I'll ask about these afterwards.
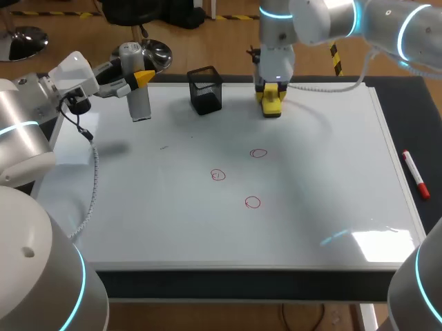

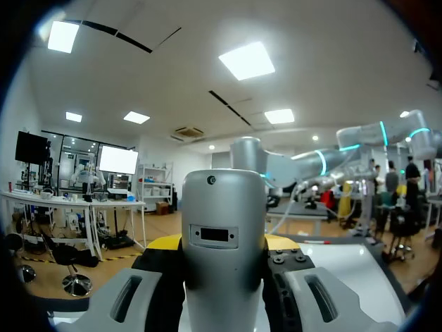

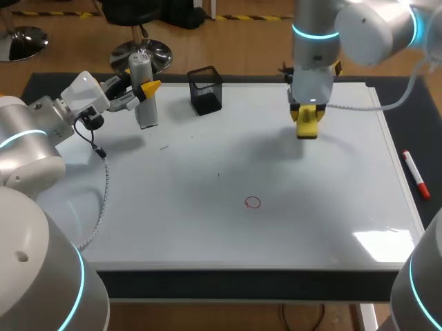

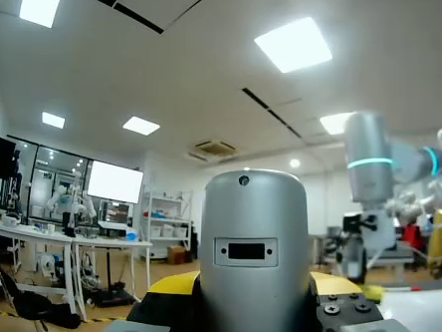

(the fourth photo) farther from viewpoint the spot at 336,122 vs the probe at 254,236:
The spot at 336,122.
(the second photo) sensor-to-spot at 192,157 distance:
5.9 meters.
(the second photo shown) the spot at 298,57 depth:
1.4 meters.
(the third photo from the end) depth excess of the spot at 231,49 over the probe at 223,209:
1.4 meters.
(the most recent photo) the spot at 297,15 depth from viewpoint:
1.4 meters.
